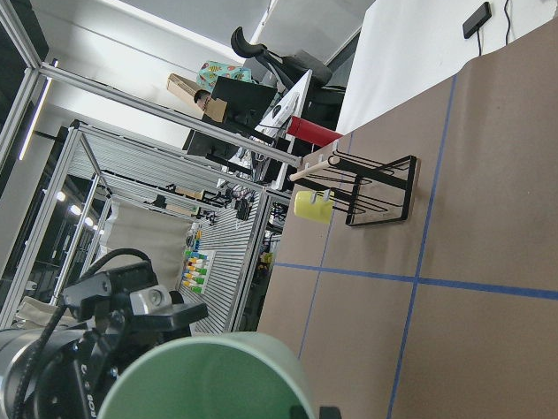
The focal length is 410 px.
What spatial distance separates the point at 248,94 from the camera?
212.7cm

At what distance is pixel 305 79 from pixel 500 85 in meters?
1.681

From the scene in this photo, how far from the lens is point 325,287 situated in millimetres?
1024

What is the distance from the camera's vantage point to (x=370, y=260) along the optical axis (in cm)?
86.2

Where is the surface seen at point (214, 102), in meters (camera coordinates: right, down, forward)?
(-0.347, -0.573, 2.193)

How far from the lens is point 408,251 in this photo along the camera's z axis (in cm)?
75.3

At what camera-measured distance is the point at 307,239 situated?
1235 mm

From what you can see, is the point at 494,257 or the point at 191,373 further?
the point at 494,257

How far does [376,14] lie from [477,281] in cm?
128.1

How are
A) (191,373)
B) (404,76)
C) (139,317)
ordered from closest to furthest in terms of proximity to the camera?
(191,373) < (139,317) < (404,76)

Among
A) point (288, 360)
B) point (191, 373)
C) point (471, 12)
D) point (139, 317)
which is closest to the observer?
point (288, 360)

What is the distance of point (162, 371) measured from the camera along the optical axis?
196mm

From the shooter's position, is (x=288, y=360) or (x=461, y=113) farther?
(x=461, y=113)

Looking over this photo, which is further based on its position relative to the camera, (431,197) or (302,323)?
(302,323)

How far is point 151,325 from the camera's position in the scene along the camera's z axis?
0.254 metres

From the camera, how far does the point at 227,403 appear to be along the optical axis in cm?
23.5

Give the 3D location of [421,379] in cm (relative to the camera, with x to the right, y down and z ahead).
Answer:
(21.9, 26.2, 62.7)

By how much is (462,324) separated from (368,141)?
573 mm

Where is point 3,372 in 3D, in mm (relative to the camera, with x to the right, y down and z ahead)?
(-194, 115, 287)

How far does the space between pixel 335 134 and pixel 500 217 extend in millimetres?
863

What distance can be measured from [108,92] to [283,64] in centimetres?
152.5

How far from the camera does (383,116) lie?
1004mm

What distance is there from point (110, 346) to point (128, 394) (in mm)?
89
